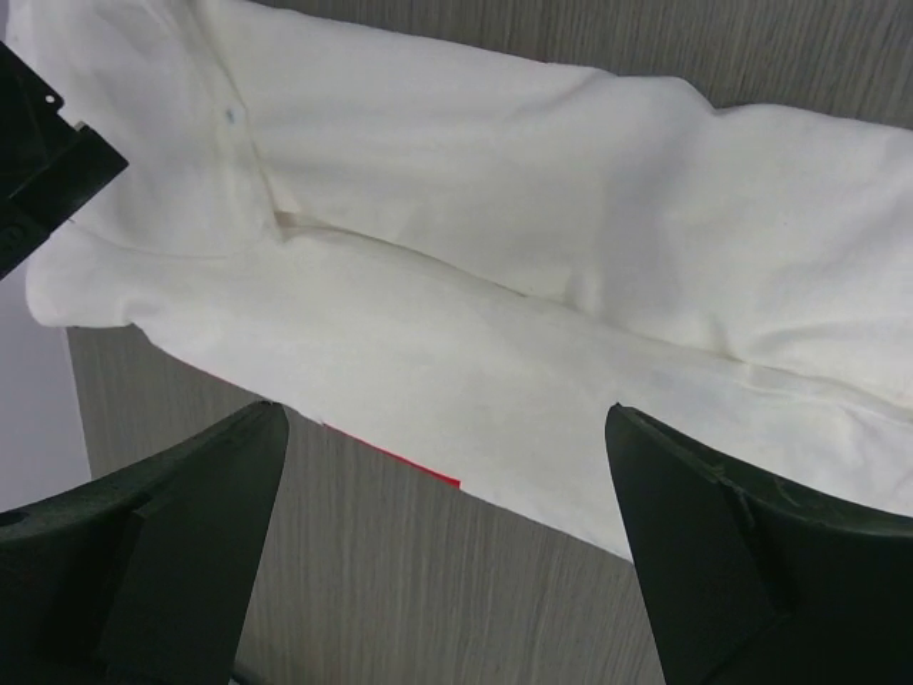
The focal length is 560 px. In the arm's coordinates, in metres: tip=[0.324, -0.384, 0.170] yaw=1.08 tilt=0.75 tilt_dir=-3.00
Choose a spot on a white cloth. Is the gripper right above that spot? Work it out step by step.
White cloth: pixel (445, 249)
Going straight down, the gripper lands at: (590, 307)
Gap right in the picture ≈ -0.081 m
Gap up in the picture ≈ 0.022 m
Picture right, in the arm's axes = (cos(yaw), sin(yaw)) = (cos(1.08), sin(1.08)) = (0.471, 0.882)
Picture up, in the arm's axes = (-sin(yaw), cos(yaw)) = (-0.882, 0.471)
Move = gap right * picture right + gap up * picture up = -0.081 * (0.471, 0.882) + 0.022 * (-0.882, 0.471) = (-0.058, -0.061) m
Target = tip + move = (0.324, -0.384) + (-0.058, -0.061) = (0.266, -0.445) m
Distance to move = sqrt((-0.058)^2 + (-0.061)^2) = 0.084 m
Lined up (within 0.02 m)? 0.084 >= 0.02, so no
